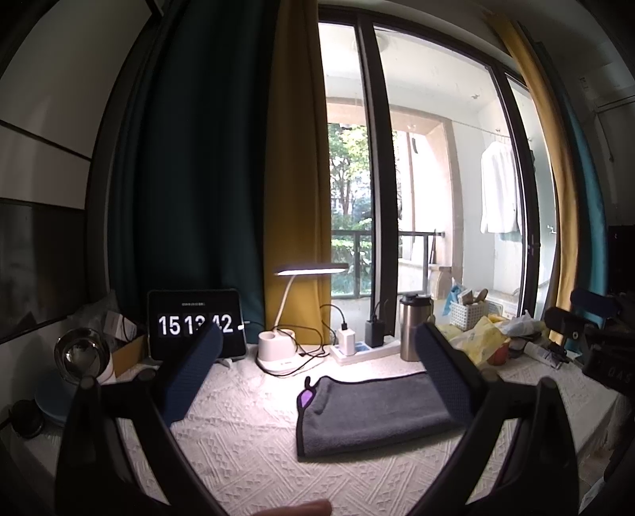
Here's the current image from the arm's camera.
Q: Estimate depth: point [216, 148].
A: about 54.7 cm
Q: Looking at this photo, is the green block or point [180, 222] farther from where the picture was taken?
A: I can't tell, because I don't see any green block.
Q: Find a white textured tablecloth and give the pixel.
A: [246, 449]
Q: the depth at the grey towel?
A: about 34.3 cm
Q: Estimate depth: point [343, 453].
A: about 26.2 cm
